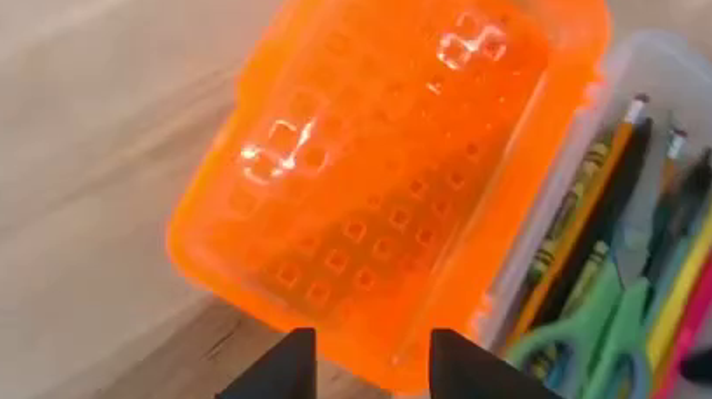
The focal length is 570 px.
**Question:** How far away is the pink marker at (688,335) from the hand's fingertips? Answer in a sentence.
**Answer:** The separation between the fingertips and the pink marker at (688,335) measures 10.4 inches.

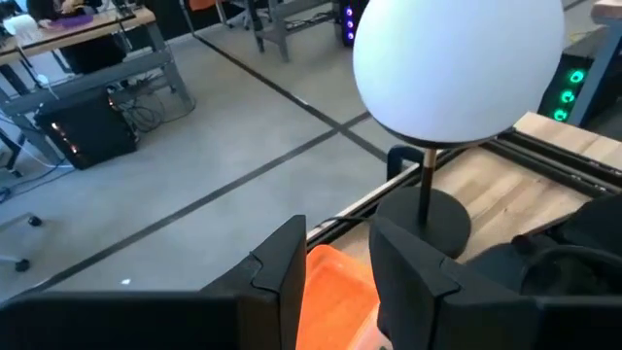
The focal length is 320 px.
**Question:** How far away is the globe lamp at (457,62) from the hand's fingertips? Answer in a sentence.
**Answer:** The separation between the fingertips and the globe lamp at (457,62) measures 9.3 inches.

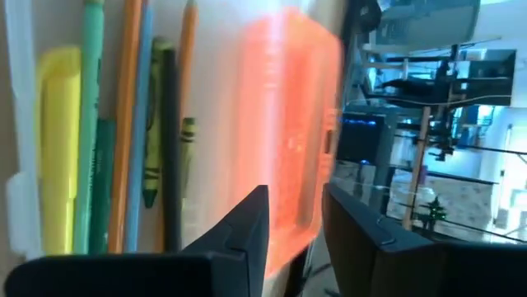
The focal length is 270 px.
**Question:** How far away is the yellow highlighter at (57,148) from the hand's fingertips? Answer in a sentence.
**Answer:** The separation between the fingertips and the yellow highlighter at (57,148) measures 3.8 inches.

